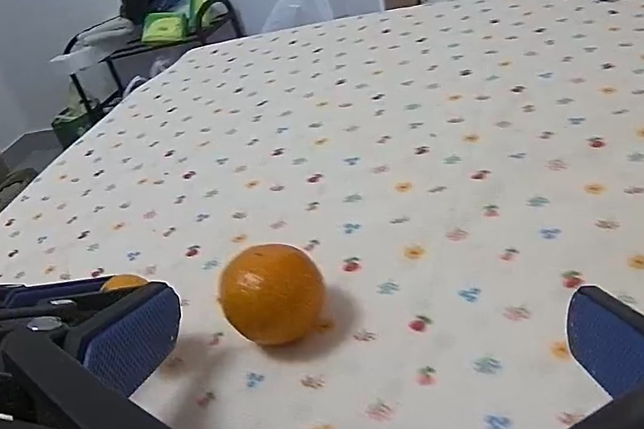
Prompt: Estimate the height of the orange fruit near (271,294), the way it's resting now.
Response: It's 0.033 m tall.

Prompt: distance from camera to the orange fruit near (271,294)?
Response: Roughly 0.205 m.

